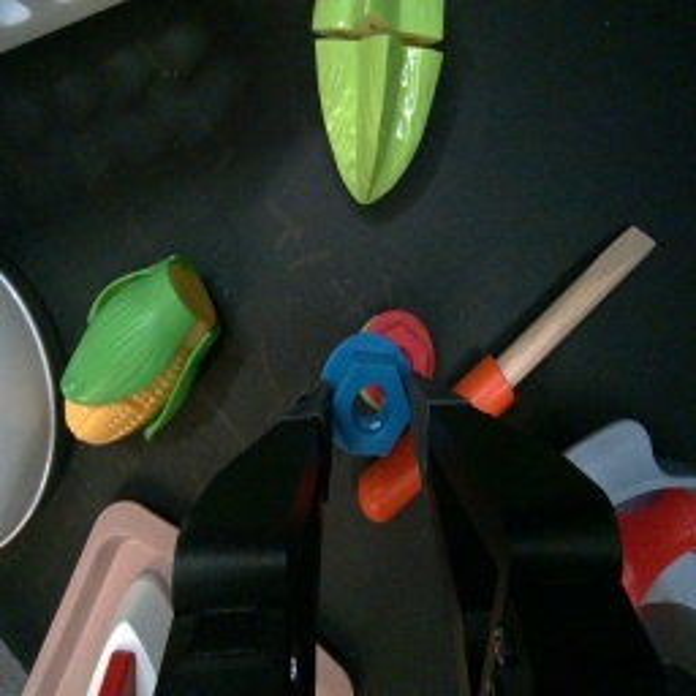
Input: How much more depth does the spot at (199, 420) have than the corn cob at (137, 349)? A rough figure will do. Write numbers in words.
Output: thirty-three millimetres
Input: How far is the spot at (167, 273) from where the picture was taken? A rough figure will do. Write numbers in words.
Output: one hundred sixty-nine millimetres
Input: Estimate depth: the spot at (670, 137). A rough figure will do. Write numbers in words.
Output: one hundred seventy-nine millimetres
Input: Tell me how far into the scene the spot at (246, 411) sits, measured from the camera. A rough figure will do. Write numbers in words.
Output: one hundred ninety-nine millimetres
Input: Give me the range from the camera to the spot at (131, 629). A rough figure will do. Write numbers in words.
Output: one hundred ninety-four millimetres
